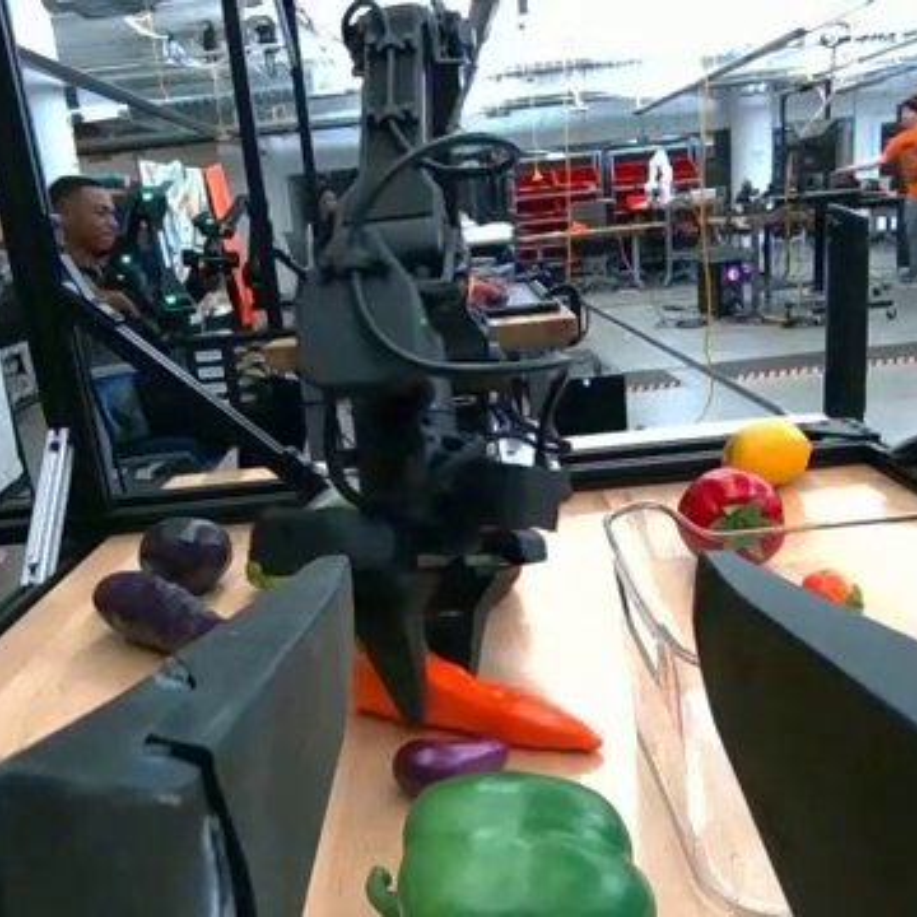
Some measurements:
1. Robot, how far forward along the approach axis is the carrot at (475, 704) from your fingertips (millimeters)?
245mm
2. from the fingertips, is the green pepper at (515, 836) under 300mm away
yes
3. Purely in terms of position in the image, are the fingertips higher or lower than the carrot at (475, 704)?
higher
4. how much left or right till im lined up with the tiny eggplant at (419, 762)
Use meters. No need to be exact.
0.02m left
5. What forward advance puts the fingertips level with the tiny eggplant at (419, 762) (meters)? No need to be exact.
0.21m
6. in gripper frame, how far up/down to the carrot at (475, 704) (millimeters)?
203mm down
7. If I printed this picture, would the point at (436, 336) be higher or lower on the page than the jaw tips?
higher
